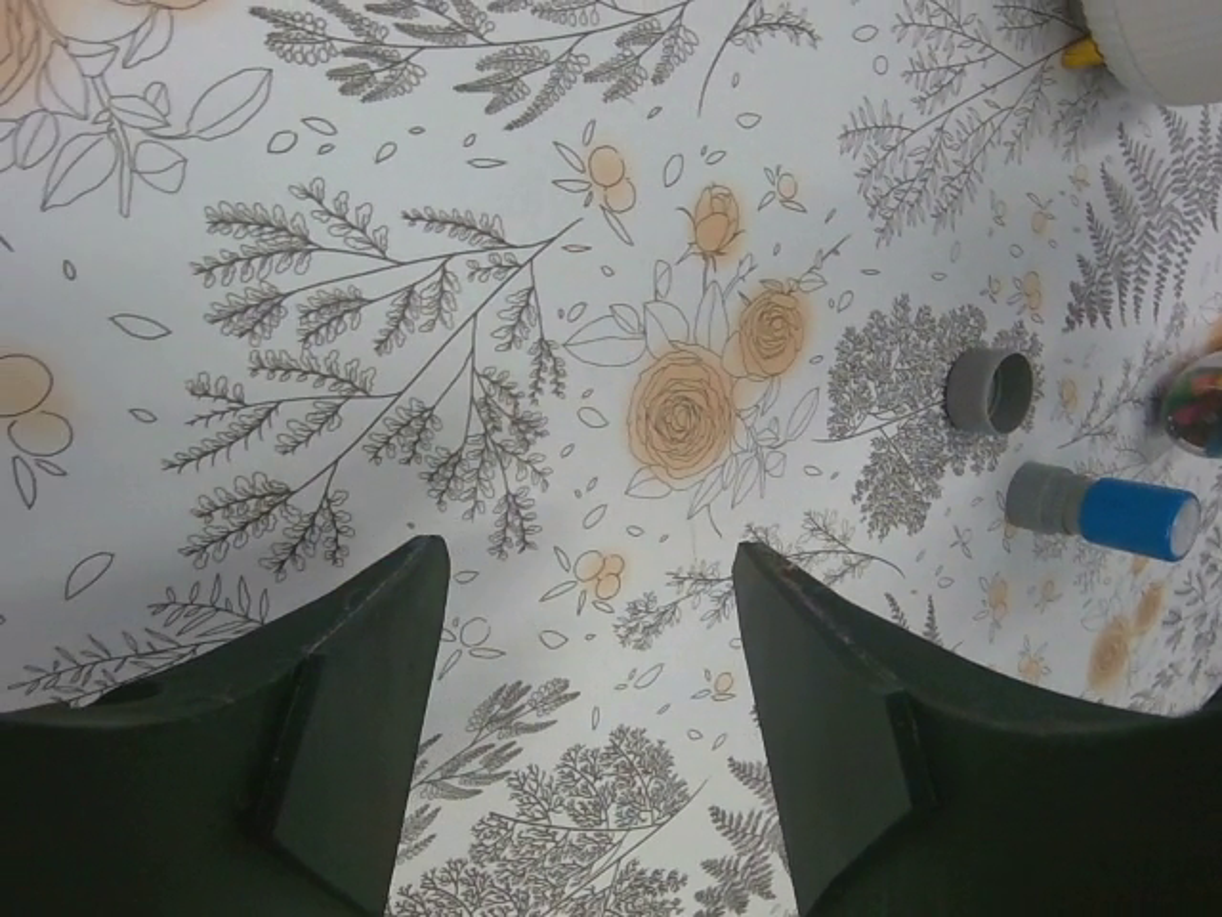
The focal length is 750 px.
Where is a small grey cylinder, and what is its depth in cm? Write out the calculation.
Position in the image: (990, 383)
Edge pixels: (985, 432), (993, 350)
Apparent span = sqrt((993 - 985)^2 + (432 - 350)^2) = 82 px
Physical span ≈ 3.0 cm
Depth = focal length * physical span / apparent span = 750 * 3.0 / 82 = 27.4 cm
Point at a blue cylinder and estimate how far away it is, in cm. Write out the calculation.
Position in the image: (1152, 520)
Edge pixels: (1133, 552), (1146, 484)
Apparent span = sqrt((1146 - 1133)^2 + (552 - 484)^2) = 69 px
Physical span ≈ 2.6 cm
Depth = focal length * physical span / apparent span = 750 * 2.6 / 69 = 28.3 cm
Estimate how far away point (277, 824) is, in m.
0.073
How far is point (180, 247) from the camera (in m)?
0.148
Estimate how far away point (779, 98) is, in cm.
21.8
